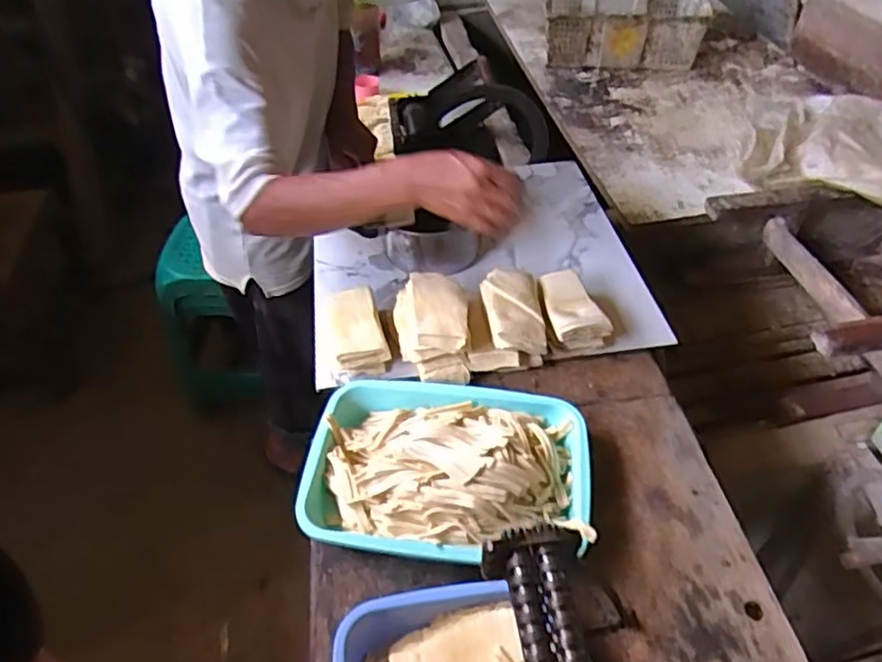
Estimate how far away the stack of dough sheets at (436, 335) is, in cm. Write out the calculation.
Endpoints: (428, 272), (433, 382)
True size ≈ 14.5 cm
Size in the image = √((433 − 428)² + (382 − 272)²) = 110 px
Focal length ≈ 660 px
Distance = focal length × true size / size in the image = 660 × 14.5 / 110 = 87.0 cm
